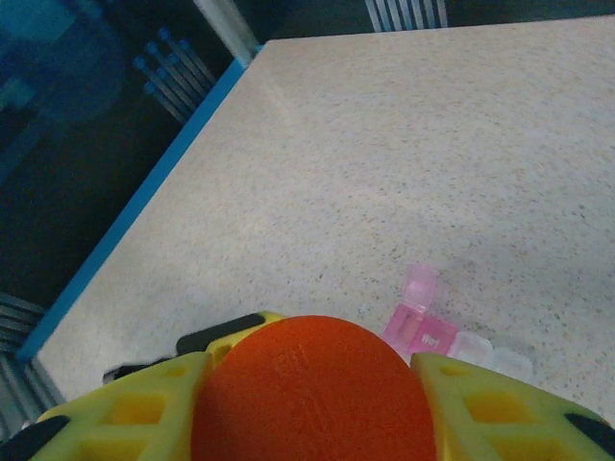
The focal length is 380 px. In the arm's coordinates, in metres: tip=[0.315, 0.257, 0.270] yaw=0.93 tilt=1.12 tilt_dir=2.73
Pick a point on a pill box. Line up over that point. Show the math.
Pill box: at (437, 335)
Where the gripper would land: (314, 374)
Offset right in the picture: about 0.005 m
Offset up in the picture: about 0.085 m
Picture right, in the arm's axes = (cos(yaw), sin(yaw)) = (cos(0.93), sin(0.93)) = (0.598, 0.802)
Picture up, in the arm's axes = (-sin(yaw), cos(yaw)) = (-0.802, 0.598)
Move = offset right * picture right + offset up * picture up = 0.005 * (0.598, 0.802) + 0.085 * (-0.802, 0.598) = (-0.065, 0.055) m
Goal = tip + move = (0.315, 0.257) + (-0.065, 0.055) = (0.250, 0.312) m
Length of the move = sqrt((-0.065)^2 + 0.055^2) = 0.085 m
Lined up before the move (within 0.02 m)? 0.085 >= 0.02, so no
